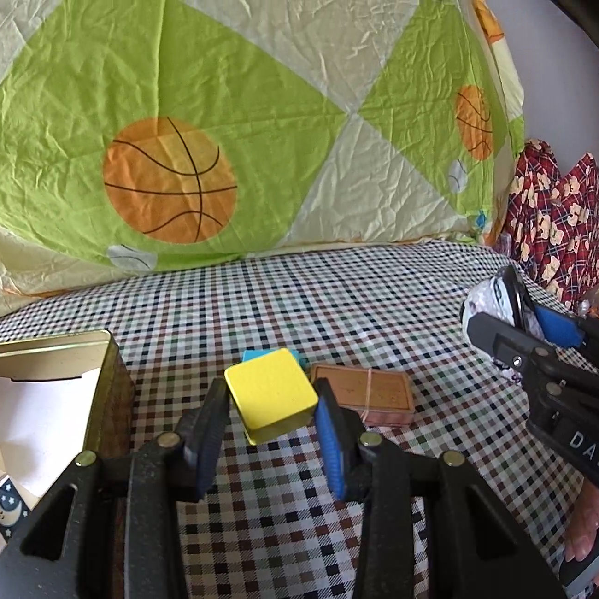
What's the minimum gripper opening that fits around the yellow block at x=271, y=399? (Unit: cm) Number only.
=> 2.9
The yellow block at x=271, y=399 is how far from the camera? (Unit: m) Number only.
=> 0.103
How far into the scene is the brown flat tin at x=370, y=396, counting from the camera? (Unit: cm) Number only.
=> 17.0
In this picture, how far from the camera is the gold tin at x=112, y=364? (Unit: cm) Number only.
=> 16.1
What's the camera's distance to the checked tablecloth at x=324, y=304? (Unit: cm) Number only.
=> 29.4
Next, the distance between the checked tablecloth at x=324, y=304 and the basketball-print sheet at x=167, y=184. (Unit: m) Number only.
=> 0.219
